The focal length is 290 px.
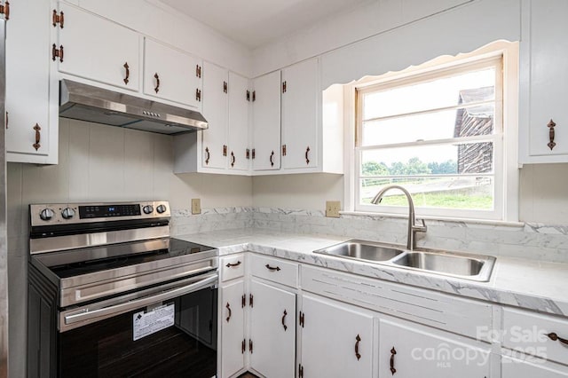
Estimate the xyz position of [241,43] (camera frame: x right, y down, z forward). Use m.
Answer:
(-0.34, -1.18, 2.34)

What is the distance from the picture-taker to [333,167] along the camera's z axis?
6.98ft

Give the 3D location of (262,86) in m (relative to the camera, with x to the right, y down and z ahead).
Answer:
(-0.18, -0.84, 2.37)

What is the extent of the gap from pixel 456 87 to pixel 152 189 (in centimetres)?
216

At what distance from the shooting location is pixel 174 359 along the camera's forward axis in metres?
1.52

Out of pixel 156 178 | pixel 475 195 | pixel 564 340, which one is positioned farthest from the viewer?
pixel 156 178

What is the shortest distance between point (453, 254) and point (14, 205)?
2.42 m

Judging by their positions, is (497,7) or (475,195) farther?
(475,195)

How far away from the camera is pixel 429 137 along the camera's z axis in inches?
75.8

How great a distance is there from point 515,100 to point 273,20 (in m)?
1.57

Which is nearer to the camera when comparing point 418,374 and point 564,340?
point 564,340

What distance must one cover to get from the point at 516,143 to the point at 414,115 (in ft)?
2.01

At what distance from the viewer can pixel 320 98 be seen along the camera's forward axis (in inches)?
80.1

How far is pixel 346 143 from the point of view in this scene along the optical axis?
7.36ft

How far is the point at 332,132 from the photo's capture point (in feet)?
6.97

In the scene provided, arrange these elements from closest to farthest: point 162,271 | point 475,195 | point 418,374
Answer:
1. point 418,374
2. point 162,271
3. point 475,195

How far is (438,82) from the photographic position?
6.23ft

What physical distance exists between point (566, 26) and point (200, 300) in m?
2.20

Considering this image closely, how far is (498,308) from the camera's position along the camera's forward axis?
108 cm

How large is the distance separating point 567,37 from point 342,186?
1411mm

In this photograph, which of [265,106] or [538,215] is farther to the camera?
[265,106]

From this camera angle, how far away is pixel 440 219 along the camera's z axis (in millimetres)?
1785

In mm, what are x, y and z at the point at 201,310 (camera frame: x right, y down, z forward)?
(-471, 695, 1657)
